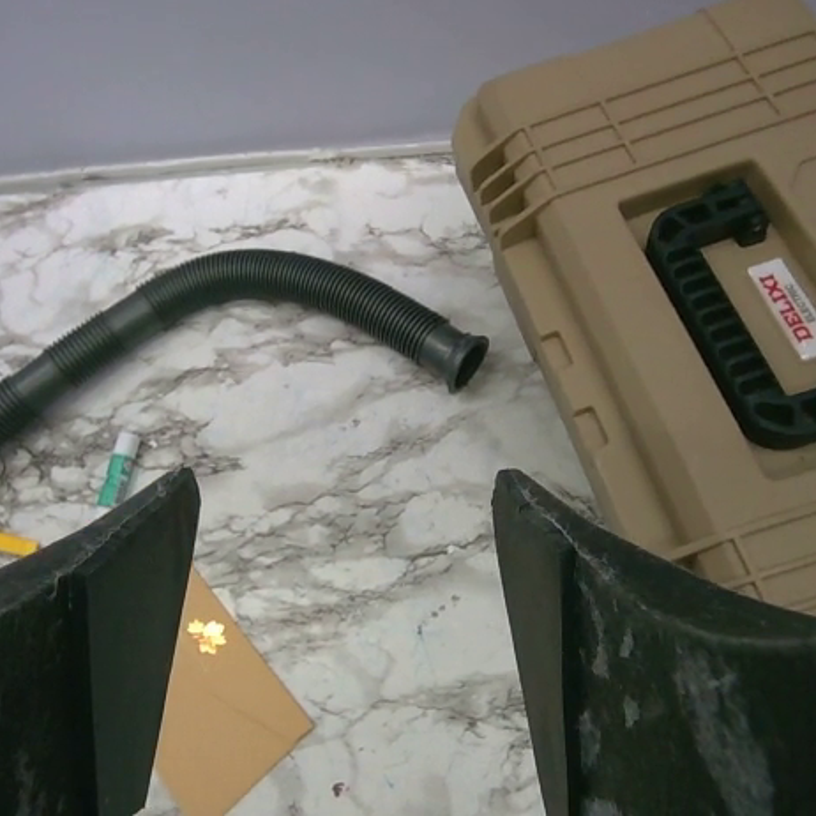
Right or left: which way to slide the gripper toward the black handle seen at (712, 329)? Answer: right
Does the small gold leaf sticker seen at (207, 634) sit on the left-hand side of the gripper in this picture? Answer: Yes.
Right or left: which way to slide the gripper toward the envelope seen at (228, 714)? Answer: left
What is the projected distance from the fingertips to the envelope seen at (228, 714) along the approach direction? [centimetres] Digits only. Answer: 7.1
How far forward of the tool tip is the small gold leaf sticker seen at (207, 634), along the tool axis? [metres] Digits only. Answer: 0.128
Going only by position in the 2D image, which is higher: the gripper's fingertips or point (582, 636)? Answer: The gripper's fingertips.
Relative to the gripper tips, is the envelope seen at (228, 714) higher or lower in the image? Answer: Lower.
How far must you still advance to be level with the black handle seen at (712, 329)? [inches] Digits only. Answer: 6.4
